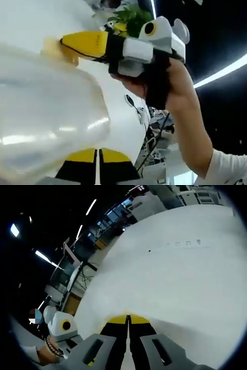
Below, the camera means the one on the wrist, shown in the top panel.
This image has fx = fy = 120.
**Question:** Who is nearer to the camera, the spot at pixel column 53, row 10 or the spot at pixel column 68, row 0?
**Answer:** the spot at pixel column 53, row 10

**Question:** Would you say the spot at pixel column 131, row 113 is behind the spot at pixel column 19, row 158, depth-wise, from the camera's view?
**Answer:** yep

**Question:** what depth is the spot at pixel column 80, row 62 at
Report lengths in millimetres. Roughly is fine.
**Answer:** ~333 mm

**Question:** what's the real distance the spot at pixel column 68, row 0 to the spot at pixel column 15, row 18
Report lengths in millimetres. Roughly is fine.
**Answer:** ~438 mm

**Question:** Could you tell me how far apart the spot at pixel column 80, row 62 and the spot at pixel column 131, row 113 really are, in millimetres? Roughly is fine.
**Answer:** ~435 mm

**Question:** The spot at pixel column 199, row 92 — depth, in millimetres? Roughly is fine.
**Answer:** ~3435 mm

